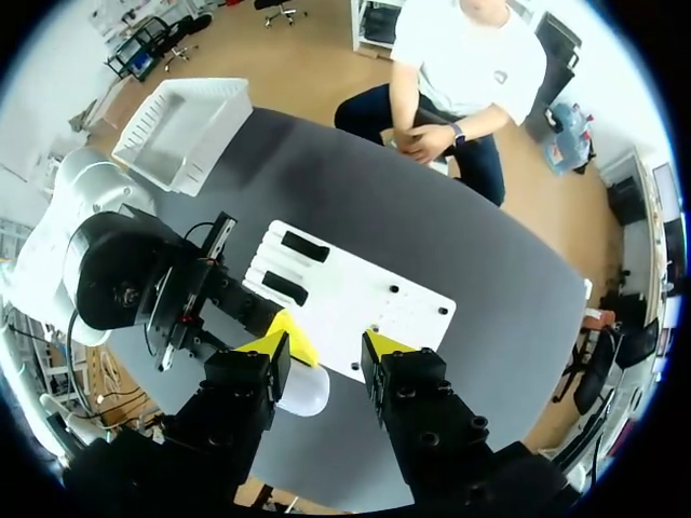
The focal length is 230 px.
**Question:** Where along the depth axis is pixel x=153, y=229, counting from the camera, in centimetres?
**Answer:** 11.3 cm

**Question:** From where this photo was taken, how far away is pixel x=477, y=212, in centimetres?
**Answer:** 31.6 cm

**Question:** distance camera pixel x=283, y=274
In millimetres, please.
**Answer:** 316 mm

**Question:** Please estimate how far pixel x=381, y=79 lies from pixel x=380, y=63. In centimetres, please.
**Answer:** 23.6 cm

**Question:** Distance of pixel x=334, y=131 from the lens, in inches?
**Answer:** 14.1 in

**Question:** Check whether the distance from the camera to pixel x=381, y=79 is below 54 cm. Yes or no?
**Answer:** No

